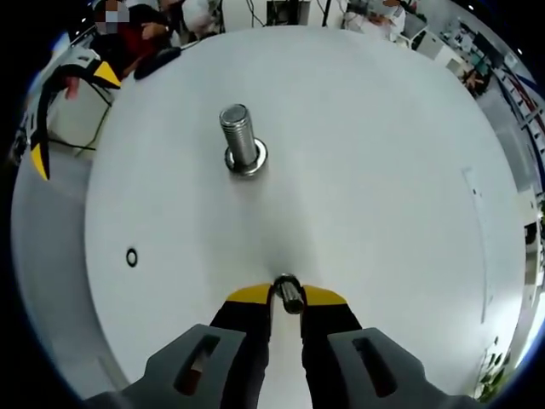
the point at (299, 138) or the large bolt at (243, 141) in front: large bolt at (243, 141)
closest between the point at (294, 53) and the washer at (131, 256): washer at (131, 256)
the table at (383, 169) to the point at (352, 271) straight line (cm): 11
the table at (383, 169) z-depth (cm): 16
